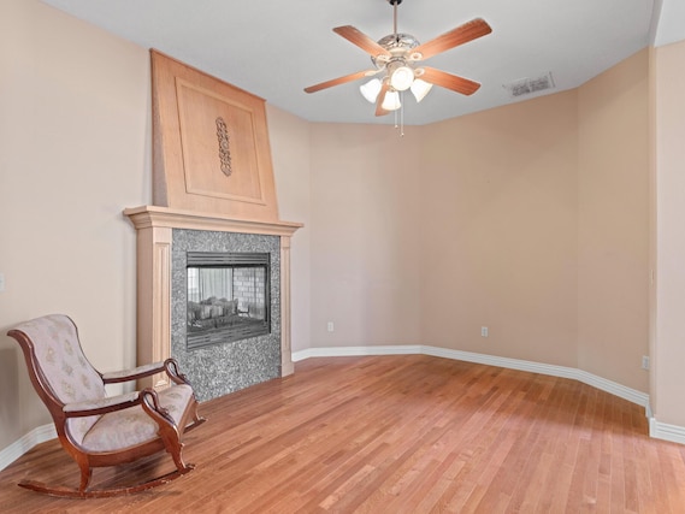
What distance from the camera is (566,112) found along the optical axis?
4.42 metres

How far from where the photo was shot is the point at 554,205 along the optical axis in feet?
14.9

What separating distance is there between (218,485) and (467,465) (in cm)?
151

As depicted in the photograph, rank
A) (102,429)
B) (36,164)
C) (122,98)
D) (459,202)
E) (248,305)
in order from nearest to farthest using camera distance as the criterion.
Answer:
(102,429) → (36,164) → (122,98) → (248,305) → (459,202)

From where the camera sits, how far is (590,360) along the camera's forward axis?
13.9 ft

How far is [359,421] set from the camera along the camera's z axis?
3199mm

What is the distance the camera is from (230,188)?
13.2ft

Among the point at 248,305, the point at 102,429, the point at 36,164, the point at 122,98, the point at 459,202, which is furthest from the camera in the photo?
the point at 459,202

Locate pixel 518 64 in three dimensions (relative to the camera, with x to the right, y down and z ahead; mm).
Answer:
(1634, -1797, 3832)

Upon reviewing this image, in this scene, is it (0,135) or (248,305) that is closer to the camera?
(0,135)

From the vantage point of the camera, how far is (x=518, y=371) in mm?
4702

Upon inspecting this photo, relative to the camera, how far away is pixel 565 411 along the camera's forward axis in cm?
349

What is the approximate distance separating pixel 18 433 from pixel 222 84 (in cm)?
341

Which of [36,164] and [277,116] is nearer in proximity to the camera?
[36,164]

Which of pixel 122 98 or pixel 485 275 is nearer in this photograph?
pixel 122 98

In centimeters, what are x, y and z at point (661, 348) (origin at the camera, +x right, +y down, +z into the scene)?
(229, 66, 299)

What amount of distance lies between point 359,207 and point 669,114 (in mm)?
3281

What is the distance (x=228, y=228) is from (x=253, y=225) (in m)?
0.31

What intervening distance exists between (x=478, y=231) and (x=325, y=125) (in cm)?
242

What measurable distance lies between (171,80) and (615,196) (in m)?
4.30

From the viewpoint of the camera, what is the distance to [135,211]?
10.5ft

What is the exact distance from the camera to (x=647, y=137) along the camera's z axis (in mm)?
3601

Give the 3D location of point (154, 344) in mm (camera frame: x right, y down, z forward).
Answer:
(-1562, 729, 3290)
